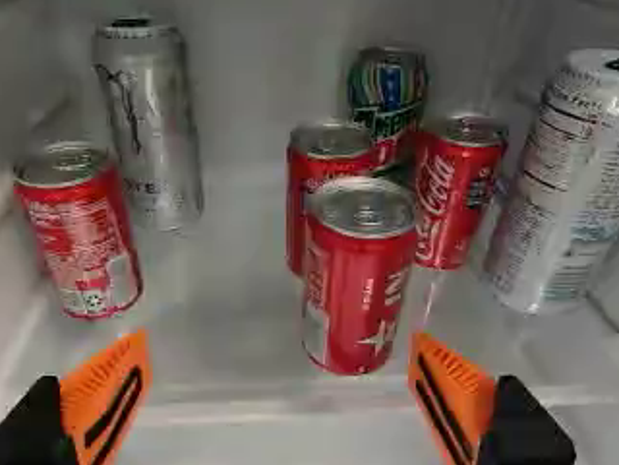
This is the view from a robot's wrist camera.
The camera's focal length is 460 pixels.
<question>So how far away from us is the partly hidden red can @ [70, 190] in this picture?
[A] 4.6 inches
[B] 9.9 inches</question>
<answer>B</answer>
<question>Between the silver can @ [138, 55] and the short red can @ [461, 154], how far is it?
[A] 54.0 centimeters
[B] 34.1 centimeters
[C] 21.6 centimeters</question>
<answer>C</answer>
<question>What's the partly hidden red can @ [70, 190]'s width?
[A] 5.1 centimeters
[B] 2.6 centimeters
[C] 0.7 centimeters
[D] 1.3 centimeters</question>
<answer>A</answer>
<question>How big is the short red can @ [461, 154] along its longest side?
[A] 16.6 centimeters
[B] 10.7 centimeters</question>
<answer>B</answer>
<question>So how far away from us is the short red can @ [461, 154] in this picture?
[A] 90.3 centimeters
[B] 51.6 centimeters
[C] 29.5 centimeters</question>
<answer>C</answer>
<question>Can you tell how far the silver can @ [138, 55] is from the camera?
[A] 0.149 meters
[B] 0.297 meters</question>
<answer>B</answer>
